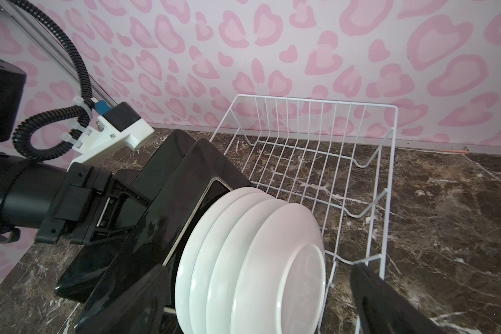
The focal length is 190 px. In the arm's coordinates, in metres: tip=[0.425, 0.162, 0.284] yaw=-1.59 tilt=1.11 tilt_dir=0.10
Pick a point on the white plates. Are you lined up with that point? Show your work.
White plates: pixel (253, 260)
Spot straight below the gripper: (287, 295)
Error right in the image ~ -0.028 m
Error up in the image ~ 0.025 m
Image right, in the arm's axes = (cos(yaw), sin(yaw)) = (cos(-1.59), sin(-1.59)) = (-0.019, -1.000)
Image up, in the arm's axes = (-sin(yaw), cos(yaw)) = (1.000, -0.019)
Move = error right * image right + error up * image up = -0.028 * (-0.019, -1.000) + 0.025 * (1.000, -0.019) = (0.026, 0.028) m
Target = tip + move = (0.425, 0.162) + (0.026, 0.028) = (0.451, 0.190) m
Length of the move = sqrt(0.026**2 + 0.028**2) = 0.038 m
Lined up (within 0.02 m)? 0.038 >= 0.02, so no
